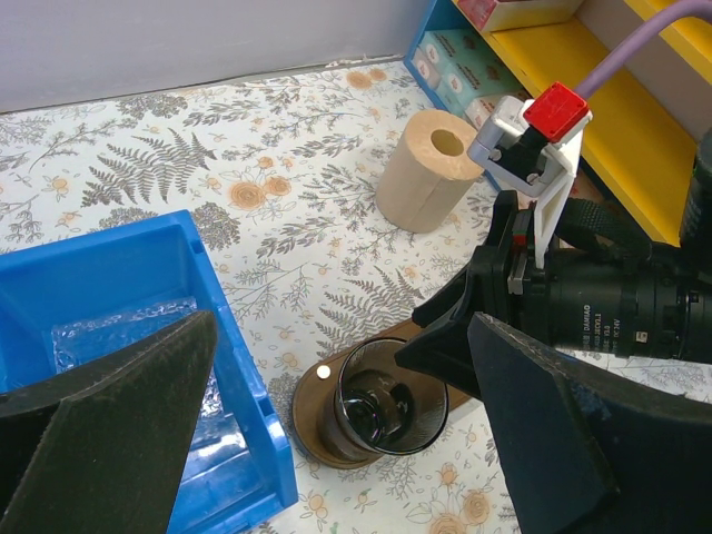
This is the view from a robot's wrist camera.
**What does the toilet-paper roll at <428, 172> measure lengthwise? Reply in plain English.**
14.3 centimetres, roughly.

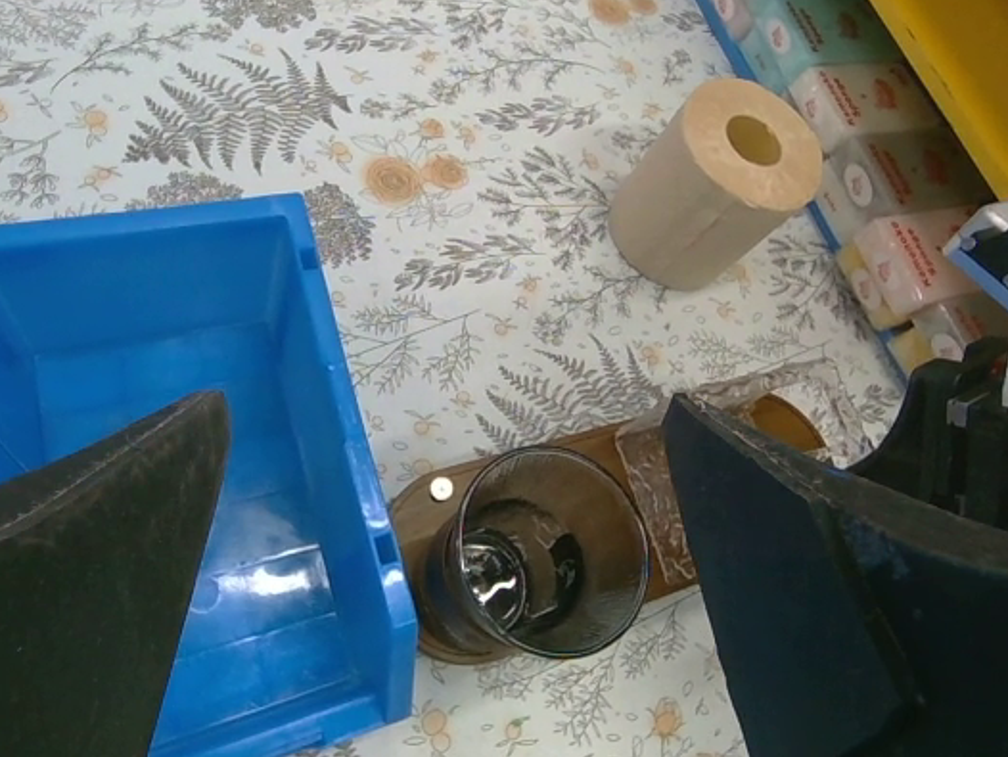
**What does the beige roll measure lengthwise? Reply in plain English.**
14.5 centimetres, roughly.

